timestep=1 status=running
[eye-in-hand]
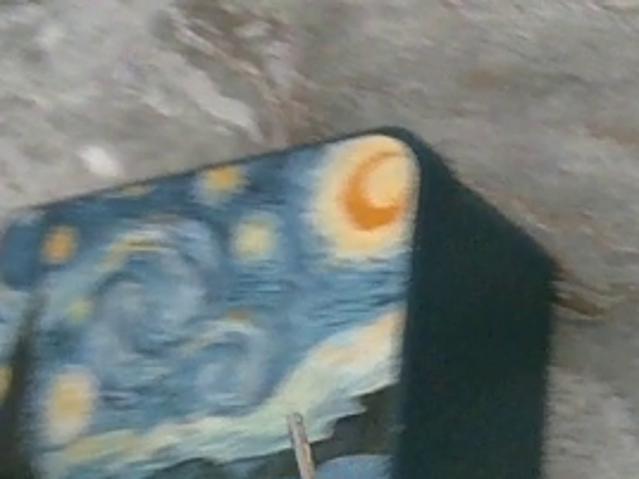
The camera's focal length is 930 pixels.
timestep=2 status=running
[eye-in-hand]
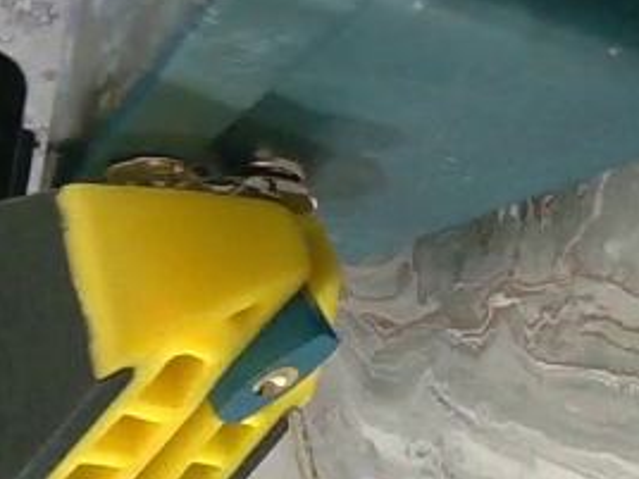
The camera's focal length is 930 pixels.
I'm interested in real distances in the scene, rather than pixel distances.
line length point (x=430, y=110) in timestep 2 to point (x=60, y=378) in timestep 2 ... 6.9 cm
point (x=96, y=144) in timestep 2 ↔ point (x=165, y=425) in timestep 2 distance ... 4.9 cm
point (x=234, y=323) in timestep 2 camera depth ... 15.1 cm
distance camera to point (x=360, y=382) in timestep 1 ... 20.5 cm
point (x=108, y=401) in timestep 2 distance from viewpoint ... 14.3 cm
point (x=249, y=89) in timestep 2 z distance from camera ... 12.6 cm
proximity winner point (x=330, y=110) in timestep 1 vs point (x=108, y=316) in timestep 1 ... point (x=108, y=316) in timestep 1
